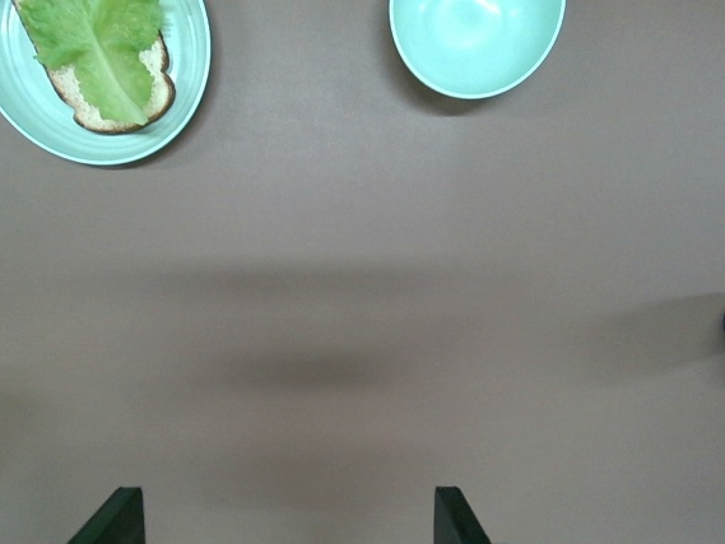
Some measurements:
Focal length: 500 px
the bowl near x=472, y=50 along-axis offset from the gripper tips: 274 mm.
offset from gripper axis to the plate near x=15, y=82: 253 mm left, 236 mm up.
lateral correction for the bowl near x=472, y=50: Right.
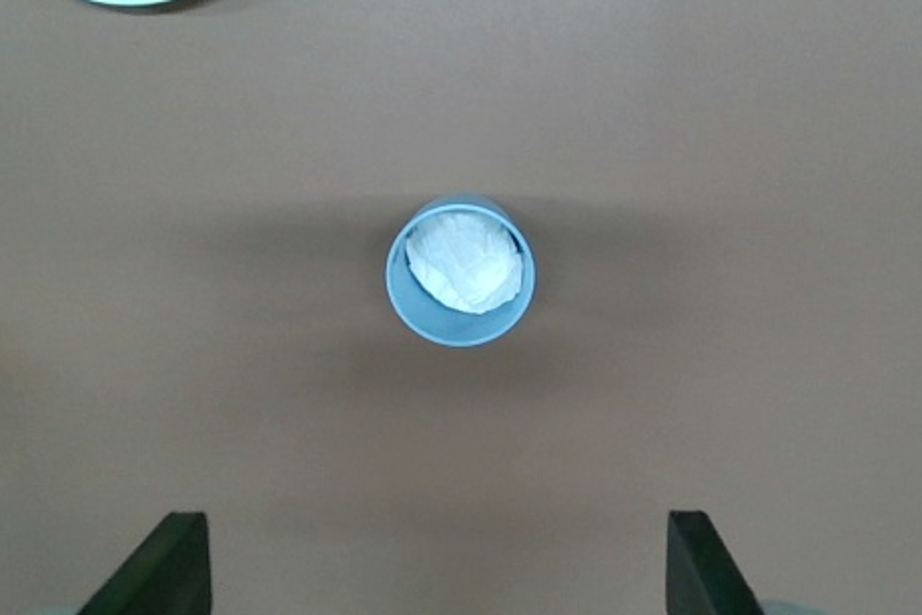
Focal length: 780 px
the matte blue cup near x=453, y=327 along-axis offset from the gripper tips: 273 mm.
